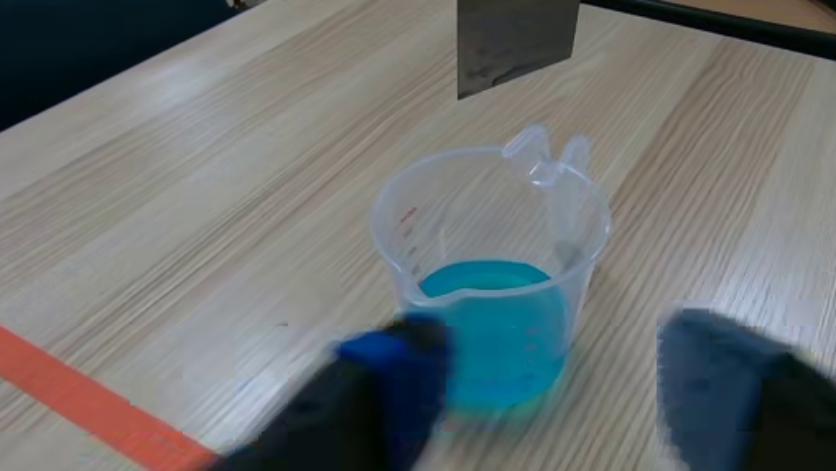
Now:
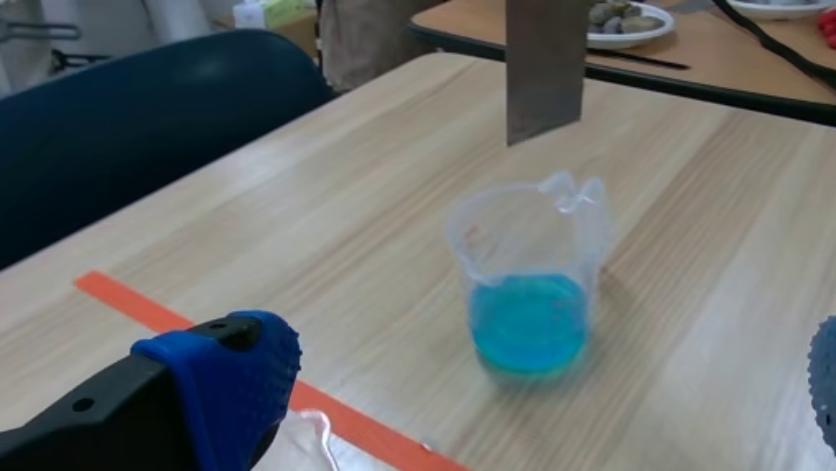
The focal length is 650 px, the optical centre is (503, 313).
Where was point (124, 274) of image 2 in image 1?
out of view
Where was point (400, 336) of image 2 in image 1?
[315, 354]
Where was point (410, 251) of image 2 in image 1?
[329, 226]
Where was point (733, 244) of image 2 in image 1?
[741, 216]
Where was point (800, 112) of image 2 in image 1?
[801, 43]
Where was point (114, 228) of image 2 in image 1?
out of view
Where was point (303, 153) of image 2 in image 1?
[190, 89]
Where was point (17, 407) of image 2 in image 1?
out of view
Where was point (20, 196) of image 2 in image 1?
out of view
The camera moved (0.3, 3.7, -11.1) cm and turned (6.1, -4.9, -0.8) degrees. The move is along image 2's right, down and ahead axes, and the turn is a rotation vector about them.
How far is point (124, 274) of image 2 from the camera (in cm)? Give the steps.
In image 1: out of view, so can't triangulate
Estimated depth ≈ 49.5 cm
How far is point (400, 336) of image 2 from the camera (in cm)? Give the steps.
In image 1: (315, 354)
Lens distortion: small
Corrected for the turn = (315, 354) rotated by (-6.1, 4.9, 0.8) degrees = (371, 420)
Shift in y = 420 − 336 = 84 px
Pixels from centre = 420 − 313 = 107 px
Depth = (focal length × move down − pixels from centre × move ahead) ÷ shift = (650 × 3.7 − 107 × (-11.1)) ÷ 84 = (2405 − (-1187.7)) ÷ 84 = 3592.7 ÷ 84 = 42.8 cm
